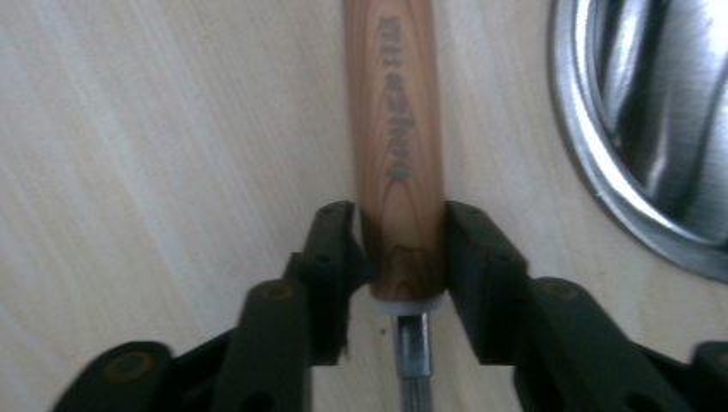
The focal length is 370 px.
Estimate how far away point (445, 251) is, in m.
0.091
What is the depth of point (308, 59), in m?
0.110
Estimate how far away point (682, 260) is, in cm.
11.2
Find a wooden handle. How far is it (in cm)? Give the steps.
Position in the image: (390, 30)
Edges: (355, 152), (439, 146)
Span in pixels = sqrt((439 - 355)^2 + (152 - 146)^2) = 84 px
Physical span: about 2.0 cm
Depth = focal length * physical span / span in pixels = 370 * 2.0 / 84 = 8.8 cm
